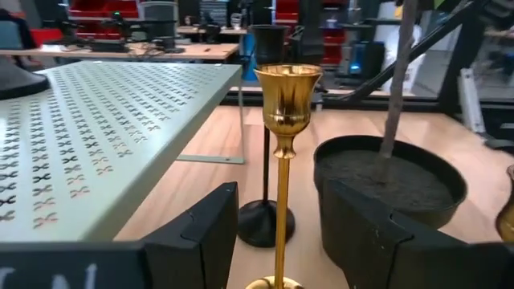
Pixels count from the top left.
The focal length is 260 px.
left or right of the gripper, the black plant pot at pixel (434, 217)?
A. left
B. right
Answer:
B.
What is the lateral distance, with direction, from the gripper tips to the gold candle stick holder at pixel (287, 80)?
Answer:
Right by 0.2 centimeters.
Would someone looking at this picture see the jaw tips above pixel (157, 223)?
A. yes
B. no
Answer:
A.
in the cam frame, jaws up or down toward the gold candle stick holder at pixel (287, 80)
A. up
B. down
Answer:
A.
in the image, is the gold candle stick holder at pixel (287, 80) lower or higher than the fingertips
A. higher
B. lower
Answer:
A.
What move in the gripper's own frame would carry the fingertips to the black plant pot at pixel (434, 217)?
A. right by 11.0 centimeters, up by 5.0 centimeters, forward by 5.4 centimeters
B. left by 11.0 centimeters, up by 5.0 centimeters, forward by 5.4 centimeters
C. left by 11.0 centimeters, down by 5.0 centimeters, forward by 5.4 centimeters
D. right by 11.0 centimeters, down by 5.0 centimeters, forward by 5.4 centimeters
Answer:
D.
